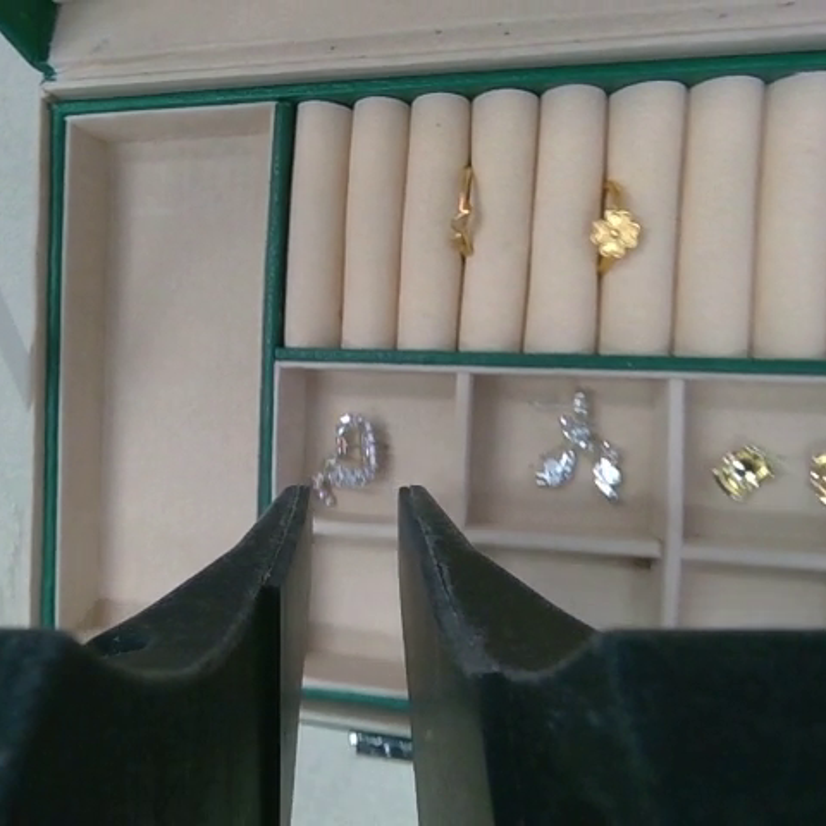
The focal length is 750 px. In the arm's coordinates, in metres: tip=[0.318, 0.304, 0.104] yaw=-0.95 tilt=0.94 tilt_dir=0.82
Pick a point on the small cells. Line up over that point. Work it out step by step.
Small cells: at (761, 594)
Spot straight below the gripper: (434, 476)
Error right in the image ≈ 0.087 m
Error up in the image ≈ -0.025 m
Image right, in the arm's axes = (cos(yaw), sin(yaw)) = (cos(-0.95), sin(-0.95)) = (0.582, -0.813)
Image up, in the arm's axes = (-sin(yaw), cos(yaw)) = (0.813, 0.582)
Move = error right × image right + error up × image up = 0.087 × (0.582, -0.813) + (-0.025) × (0.813, 0.582) = (0.030, -0.085) m
Target = tip + move = (0.318, 0.304) + (0.030, -0.085) = (0.348, 0.219) m
Distance to move = √(0.030² + (-0.085)²) = 0.090 m
Lined up already (within 0.02 m)? 0.090 ≥ 0.02, so no
